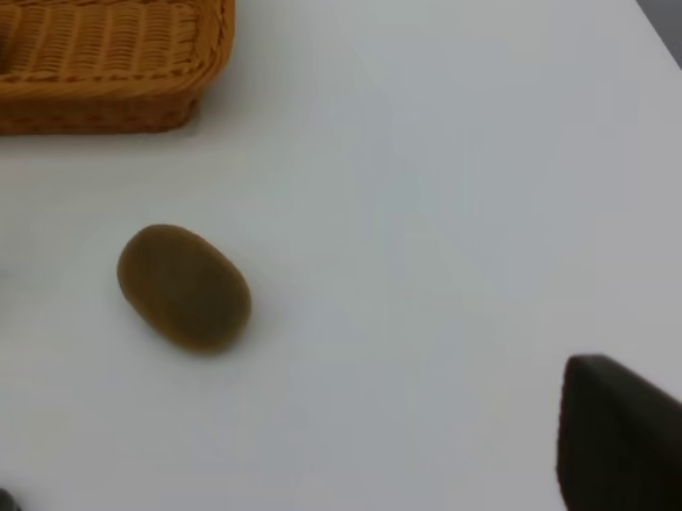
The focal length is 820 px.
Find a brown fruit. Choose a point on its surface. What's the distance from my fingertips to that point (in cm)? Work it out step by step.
Where the fingertips would meet: at (275, 407), depth ≈ 12.0 cm
Brown fruit: at (185, 288), depth ≈ 42.5 cm
Ahead = object depth - fingertip depth = 42.5 - 12.0 = 30.5 cm
Right of the fingertips ≈ -3.4 cm
Down from the fingertips ≈ 1.7 cm
Total distance = √(ahead² + right² + down²) = √(30.5² + (-3.4)² + 1.7²) = 30.7 cm
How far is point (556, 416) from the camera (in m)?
0.403
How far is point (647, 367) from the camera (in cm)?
41.9
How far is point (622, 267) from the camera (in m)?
0.462
